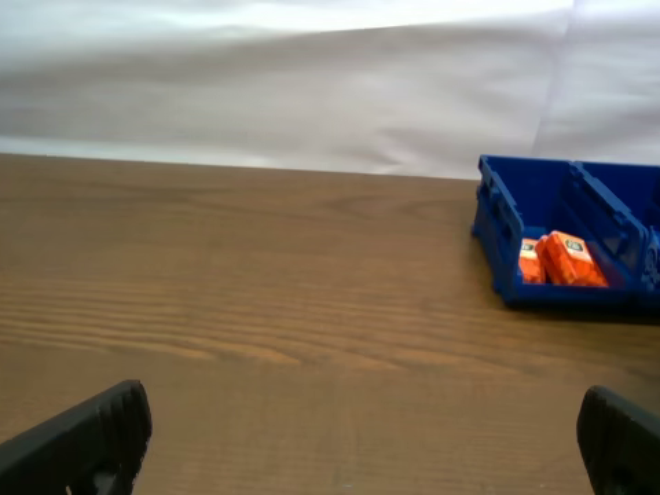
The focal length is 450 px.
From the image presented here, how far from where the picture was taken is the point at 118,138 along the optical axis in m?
0.618

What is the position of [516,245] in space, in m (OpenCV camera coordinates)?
(0.150, -0.002, 0.349)

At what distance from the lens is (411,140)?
57.2 centimetres

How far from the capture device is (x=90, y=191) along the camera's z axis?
1.795 feet

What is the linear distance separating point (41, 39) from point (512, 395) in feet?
2.130

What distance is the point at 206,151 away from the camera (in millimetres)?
614

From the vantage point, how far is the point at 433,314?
36.7 cm

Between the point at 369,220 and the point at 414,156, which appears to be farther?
the point at 414,156

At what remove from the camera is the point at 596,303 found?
35.1 cm

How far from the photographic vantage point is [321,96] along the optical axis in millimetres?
555

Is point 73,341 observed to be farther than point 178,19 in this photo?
No

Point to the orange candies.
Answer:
(564,259)

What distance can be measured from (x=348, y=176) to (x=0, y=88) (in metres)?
0.466

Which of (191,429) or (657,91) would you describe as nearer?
(191,429)

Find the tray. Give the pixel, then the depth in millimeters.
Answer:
[495, 226], 399 millimeters

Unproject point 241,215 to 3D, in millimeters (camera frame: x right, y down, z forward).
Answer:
(-98, -36, 504)

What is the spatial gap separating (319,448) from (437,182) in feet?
1.361

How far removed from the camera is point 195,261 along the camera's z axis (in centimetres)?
42.6

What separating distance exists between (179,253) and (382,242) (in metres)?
0.201
